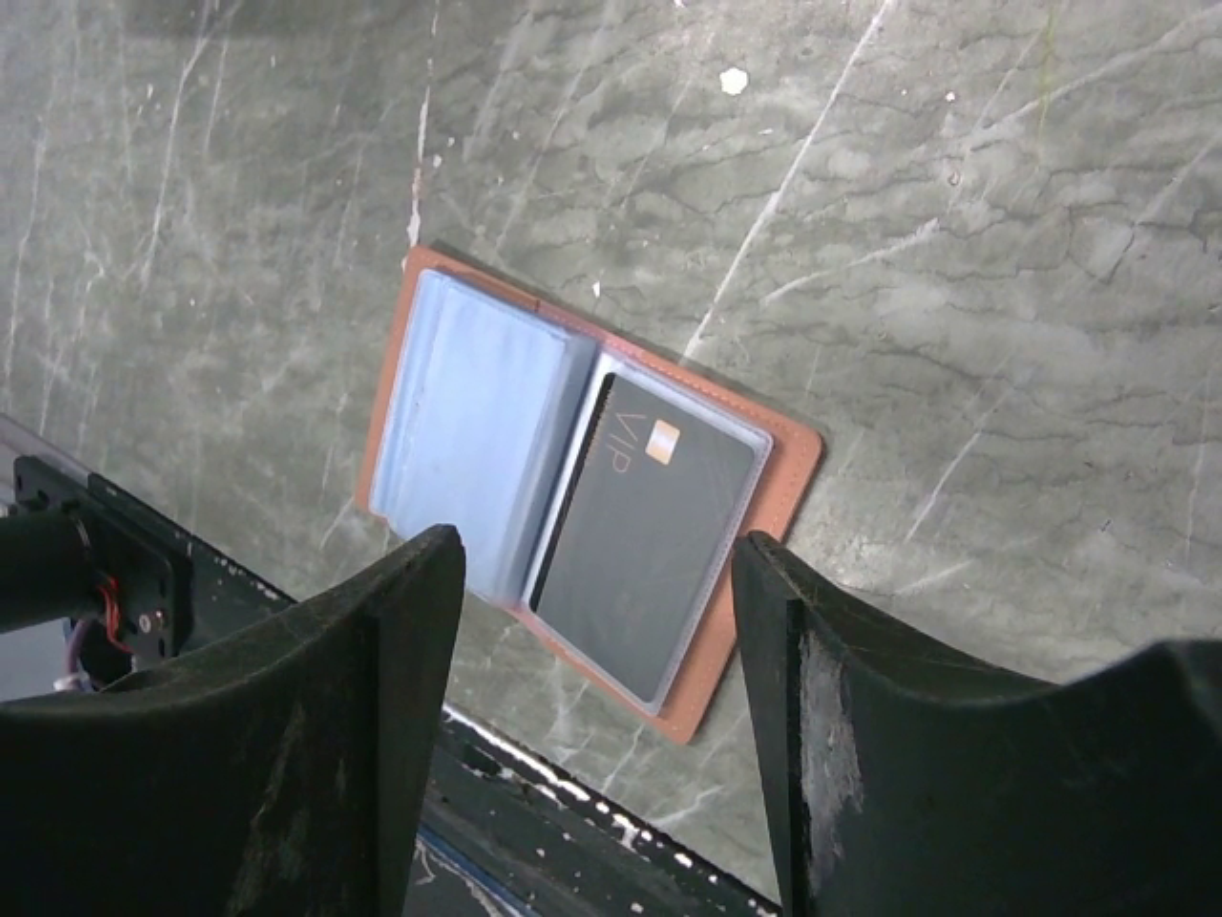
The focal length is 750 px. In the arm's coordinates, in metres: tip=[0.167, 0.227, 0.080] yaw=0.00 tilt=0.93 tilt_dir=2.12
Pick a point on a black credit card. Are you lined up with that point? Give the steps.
Black credit card: at (655, 497)
Where the gripper would land if lowered straight down: (747, 491)
Offset right in the image ≈ -0.028 m
Offset up in the image ≈ -0.005 m
Image right, in the arm's axes = (cos(yaw), sin(yaw)) = (cos(0.00), sin(0.00)) = (1.000, 0.000)
Image up, in the arm's axes = (-sin(yaw), cos(yaw)) = (0.000, 1.000)
Move = offset right × image right + offset up × image up = -0.028 × (1.000, 0.000) + (-0.005) × (0.000, 1.000) = (-0.028, -0.005) m
Target = tip + move = (0.167, 0.227) + (-0.028, -0.005) = (0.139, 0.222) m
Length of the move = √((-0.028)² + (-0.005)²) = 0.028 m
Lined up (within 0.02 m)? 0.028 ≥ 0.02, so no
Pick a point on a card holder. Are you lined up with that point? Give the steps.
Card holder: at (493, 373)
Where the gripper would land if lowered straight down: (747, 491)
Offset right in the image ≈ -0.086 m
Offset up in the image ≈ 0.029 m
Image right, in the arm's axes = (cos(yaw), sin(yaw)) = (cos(0.00), sin(0.00)) = (1.000, 0.000)
Image up, in the arm's axes = (-sin(yaw), cos(yaw)) = (0.000, 1.000)
Move = offset right × image right + offset up × image up = -0.086 × (1.000, 0.000) + 0.029 × (0.000, 1.000) = (-0.086, 0.029) m
Target = tip + move = (0.167, 0.227) + (-0.086, 0.029) = (0.081, 0.256) m
Length of the move = √((-0.086)² + 0.029²) = 0.091 m
Lined up (within 0.02 m)? 0.091 ≥ 0.02, so no
